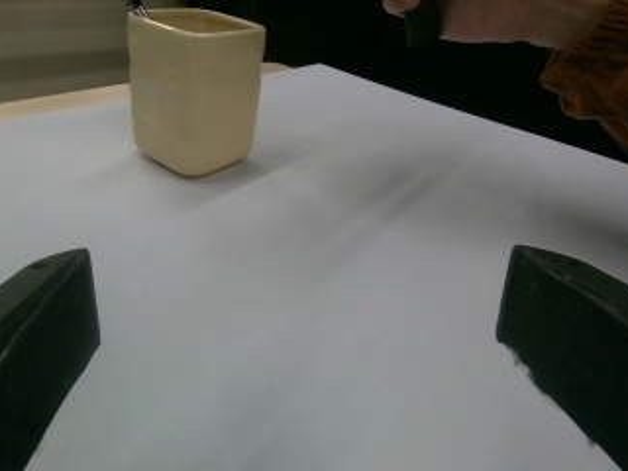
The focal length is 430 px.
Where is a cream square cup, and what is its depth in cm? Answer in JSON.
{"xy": [197, 89], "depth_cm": 29.6}
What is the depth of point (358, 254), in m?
0.29
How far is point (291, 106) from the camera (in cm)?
51.4
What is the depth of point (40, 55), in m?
1.38
